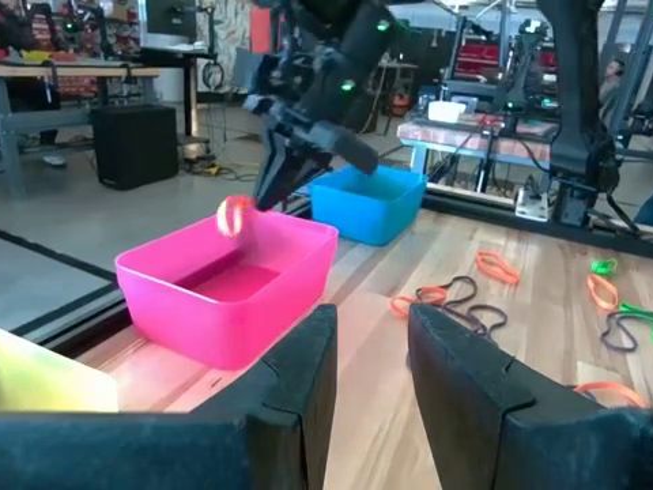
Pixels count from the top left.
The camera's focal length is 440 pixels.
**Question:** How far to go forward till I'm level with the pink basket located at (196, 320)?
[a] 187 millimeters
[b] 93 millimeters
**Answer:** [a] 187 millimeters

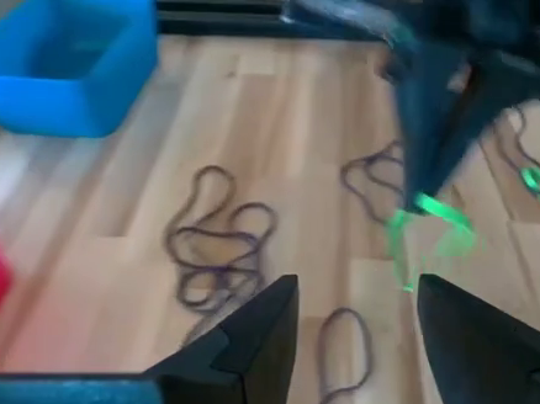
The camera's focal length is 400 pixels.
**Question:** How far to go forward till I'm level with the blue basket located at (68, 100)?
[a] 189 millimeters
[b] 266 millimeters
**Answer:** [b] 266 millimeters

